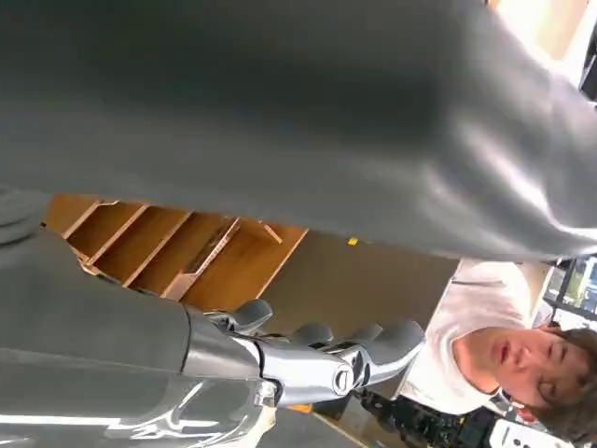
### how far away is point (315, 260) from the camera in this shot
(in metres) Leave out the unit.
0.528

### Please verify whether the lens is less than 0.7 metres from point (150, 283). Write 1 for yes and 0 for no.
1

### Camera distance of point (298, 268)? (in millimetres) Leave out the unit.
536

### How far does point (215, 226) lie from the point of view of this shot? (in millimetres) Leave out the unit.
311

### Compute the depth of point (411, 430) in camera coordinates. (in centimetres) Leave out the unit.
189.4

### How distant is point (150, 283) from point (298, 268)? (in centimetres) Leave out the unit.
26.3

